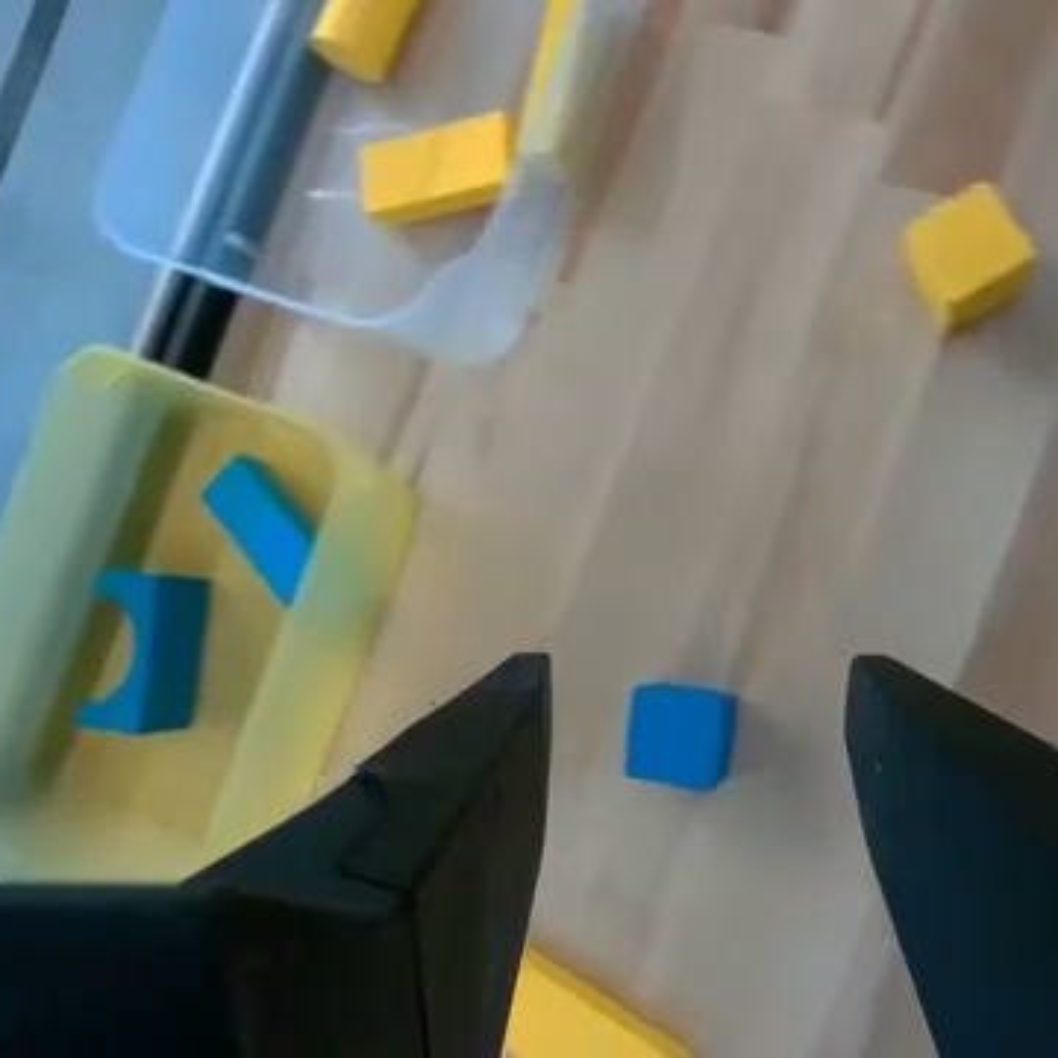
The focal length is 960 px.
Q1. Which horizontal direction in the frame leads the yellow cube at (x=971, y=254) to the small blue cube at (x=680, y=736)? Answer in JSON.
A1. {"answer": "left"}

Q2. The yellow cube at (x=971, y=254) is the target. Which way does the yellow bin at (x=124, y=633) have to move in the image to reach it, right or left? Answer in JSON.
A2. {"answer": "right"}

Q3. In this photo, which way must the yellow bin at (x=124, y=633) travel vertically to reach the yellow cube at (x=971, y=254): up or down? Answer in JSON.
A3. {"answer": "up"}

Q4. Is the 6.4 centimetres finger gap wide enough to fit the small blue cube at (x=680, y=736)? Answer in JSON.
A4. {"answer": true}

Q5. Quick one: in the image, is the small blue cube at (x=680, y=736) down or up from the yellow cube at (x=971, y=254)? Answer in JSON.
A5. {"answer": "down"}

